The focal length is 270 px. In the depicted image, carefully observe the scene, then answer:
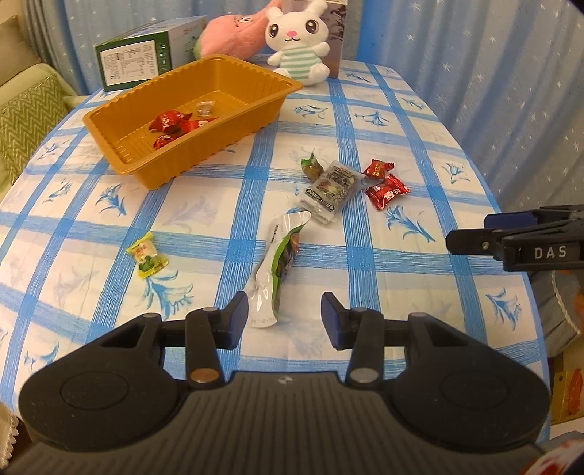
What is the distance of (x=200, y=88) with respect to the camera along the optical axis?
0.427 meters

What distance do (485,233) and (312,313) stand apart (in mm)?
152

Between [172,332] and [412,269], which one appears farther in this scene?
[412,269]

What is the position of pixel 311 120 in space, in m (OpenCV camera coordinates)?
(0.042, -0.175, 0.407)

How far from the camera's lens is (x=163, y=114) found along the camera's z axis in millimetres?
346

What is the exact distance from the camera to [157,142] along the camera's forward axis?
1.092ft

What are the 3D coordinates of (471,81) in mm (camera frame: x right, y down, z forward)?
(533, -427, 551)

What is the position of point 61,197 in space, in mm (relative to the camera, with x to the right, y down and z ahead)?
(-320, -48, 290)

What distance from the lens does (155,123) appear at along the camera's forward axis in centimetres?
35.9

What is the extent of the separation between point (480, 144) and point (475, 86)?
0.228 m

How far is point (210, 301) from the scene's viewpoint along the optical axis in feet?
0.739

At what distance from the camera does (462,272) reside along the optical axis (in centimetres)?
25.0

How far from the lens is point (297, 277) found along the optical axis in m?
0.244

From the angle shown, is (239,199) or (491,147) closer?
(239,199)

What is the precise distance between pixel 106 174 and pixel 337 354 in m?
0.364

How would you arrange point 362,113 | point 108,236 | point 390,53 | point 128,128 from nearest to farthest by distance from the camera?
point 108,236, point 128,128, point 362,113, point 390,53

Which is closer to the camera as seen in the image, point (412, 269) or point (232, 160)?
point (412, 269)

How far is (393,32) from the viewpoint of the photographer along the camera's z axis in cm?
57.9

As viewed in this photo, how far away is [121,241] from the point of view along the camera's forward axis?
25.7 centimetres

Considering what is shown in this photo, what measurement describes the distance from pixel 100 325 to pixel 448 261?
0.358m

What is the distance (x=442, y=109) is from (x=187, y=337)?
0.892m

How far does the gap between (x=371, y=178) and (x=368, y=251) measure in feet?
0.344

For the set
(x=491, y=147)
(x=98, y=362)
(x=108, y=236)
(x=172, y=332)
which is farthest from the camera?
(x=491, y=147)
